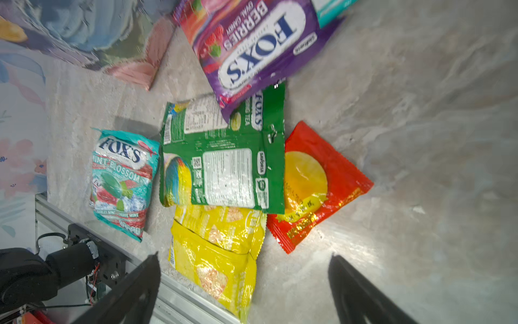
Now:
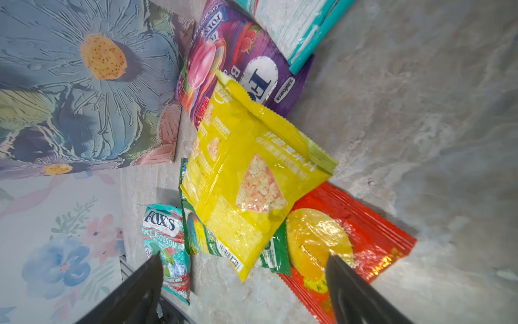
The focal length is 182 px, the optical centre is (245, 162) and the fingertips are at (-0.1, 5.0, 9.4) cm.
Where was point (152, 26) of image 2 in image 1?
out of view
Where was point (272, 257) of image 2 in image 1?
[265, 198]
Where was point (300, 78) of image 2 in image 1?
[322, 37]
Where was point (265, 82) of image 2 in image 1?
[291, 29]
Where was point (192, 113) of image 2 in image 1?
[197, 38]
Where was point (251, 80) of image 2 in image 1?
[276, 22]
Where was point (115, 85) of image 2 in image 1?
out of view
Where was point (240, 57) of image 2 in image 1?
out of view
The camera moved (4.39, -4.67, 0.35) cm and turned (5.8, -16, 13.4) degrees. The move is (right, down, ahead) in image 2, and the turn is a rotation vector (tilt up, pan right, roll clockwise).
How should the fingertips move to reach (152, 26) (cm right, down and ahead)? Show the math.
Same point in image 1: out of view, so can't triangulate
Estimated depth ≈ 20.4 cm
Right of the camera ≈ -10.4 cm
Down from the camera ≈ -14.3 cm
Offset = (right, down, depth) − fingertips = (-10.4, -14.3, 20.4) − (-0.1, 5.0, 9.4) = (-10.3, -19.3, 11.0) cm
Between the fingers? no
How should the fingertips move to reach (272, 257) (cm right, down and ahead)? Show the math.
Same point in image 1: (265, 198)
Lens distortion: small, but non-square pixels can throw off triangulation
Estimated depth ≈ 17.4 cm
Right of the camera ≈ 2.6 cm
Down from the camera ≈ 8.5 cm
Offset = (right, down, depth) − fingertips = (2.6, 8.5, 17.4) − (-0.1, 5.0, 9.4) = (2.7, 3.5, 8.0) cm
Between the fingers? no
